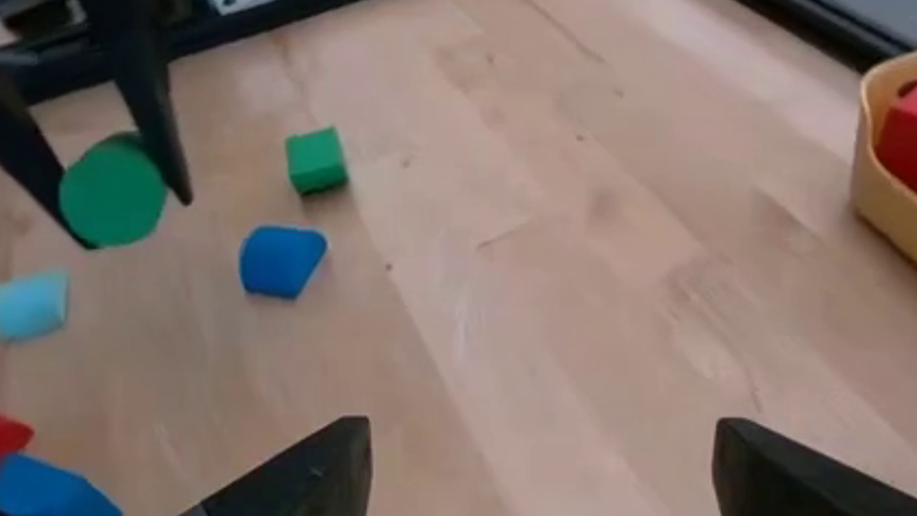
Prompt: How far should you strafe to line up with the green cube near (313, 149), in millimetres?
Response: 100 to the left

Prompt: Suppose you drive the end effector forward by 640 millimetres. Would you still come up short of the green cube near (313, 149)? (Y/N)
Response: N

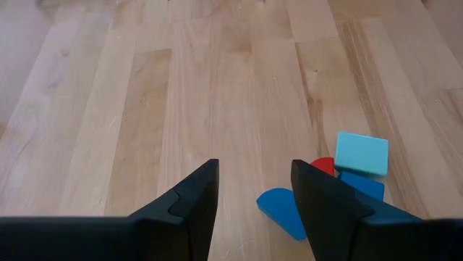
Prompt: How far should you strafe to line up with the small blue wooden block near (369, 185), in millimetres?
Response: 83 to the right

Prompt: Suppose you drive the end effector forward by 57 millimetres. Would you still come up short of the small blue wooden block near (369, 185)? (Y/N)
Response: N

